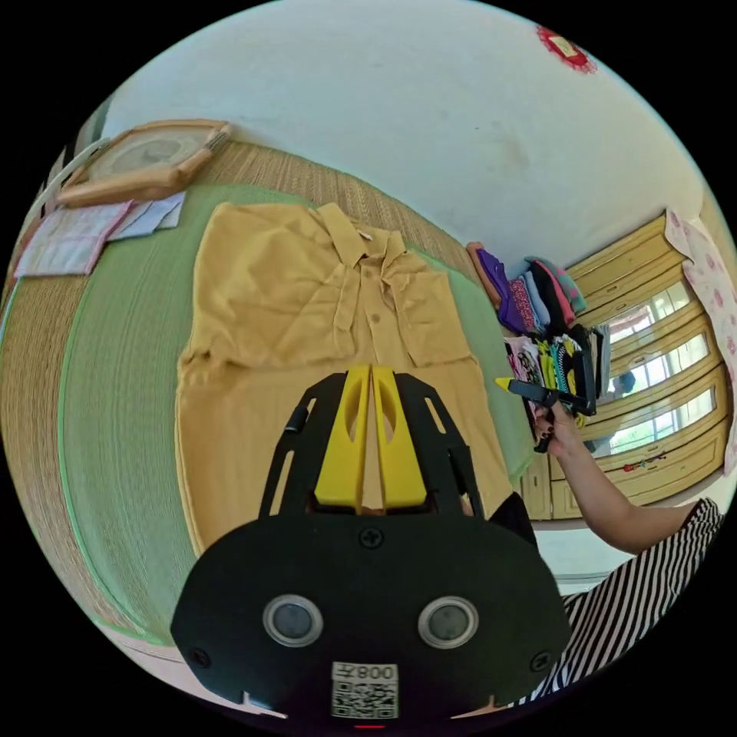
Which one's further back, the surface at (499, 290) or the surface at (490, 481)?
the surface at (499, 290)
Which one's further back, the surface at (203, 262) or the surface at (533, 282)?
the surface at (533, 282)
Which one's further back, the surface at (421, 471) or the surface at (345, 546)?
the surface at (421, 471)
How far is the surface at (467, 256) from me, looking through this camera? Give it in millimeters.
1080 mm
What is the direct line distance between the surface at (421, 471) and the surface at (467, 256)? Give it in millimeters.
1352 mm
Measure the surface at (490, 481) to the surface at (345, 546), straight line. Give it in millimeters.
629 mm
